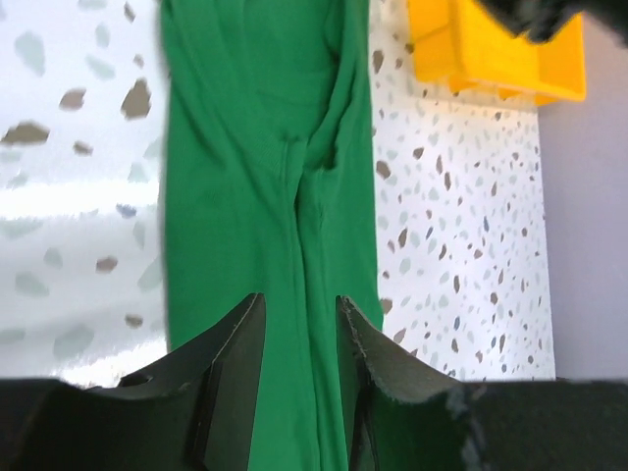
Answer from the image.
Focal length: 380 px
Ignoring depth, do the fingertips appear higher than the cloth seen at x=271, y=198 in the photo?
No
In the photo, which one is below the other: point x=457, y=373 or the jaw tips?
Point x=457, y=373
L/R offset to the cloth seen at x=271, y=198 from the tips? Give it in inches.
1.0 inches left
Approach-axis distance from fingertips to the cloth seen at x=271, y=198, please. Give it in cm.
About 11.9 centimetres
